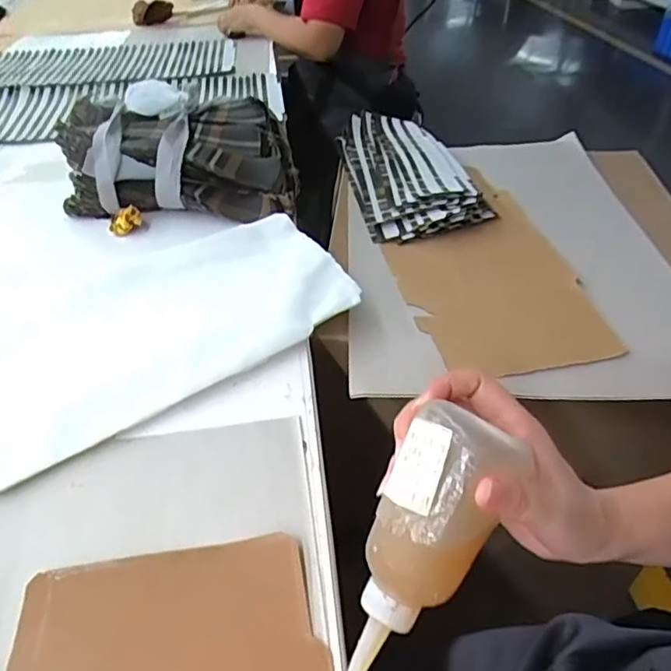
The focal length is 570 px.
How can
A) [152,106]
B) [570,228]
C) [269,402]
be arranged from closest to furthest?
[269,402]
[152,106]
[570,228]

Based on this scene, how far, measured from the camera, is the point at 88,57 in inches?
48.58

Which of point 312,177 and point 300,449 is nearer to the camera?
point 300,449

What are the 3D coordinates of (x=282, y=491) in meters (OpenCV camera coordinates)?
(-0.038, 0.112, 0.407)

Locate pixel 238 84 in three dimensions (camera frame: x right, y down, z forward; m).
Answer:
(-0.182, -0.472, 1.065)

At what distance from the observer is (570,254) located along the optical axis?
1.092m

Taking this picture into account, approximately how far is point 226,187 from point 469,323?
0.327 metres

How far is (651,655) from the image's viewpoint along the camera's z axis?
40.2 cm

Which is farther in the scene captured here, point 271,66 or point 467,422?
point 271,66

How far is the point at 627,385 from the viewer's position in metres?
0.509

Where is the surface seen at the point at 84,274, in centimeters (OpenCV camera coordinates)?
(-27.0, -6.6, 61.0)

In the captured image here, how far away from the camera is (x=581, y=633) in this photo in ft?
1.419

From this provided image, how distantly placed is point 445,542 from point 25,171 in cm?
81.4

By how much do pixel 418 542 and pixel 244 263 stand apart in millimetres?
370

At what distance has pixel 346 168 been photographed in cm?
80.4

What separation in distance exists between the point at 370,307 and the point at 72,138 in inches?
16.18

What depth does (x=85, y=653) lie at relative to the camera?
331 millimetres

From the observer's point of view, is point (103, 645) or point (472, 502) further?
point (103, 645)

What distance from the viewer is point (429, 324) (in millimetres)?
563

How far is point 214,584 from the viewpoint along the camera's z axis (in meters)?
0.357

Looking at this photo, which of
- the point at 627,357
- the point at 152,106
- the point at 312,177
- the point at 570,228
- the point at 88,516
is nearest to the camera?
the point at 88,516

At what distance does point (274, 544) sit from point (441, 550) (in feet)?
0.439

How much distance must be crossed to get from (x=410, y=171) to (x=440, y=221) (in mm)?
99
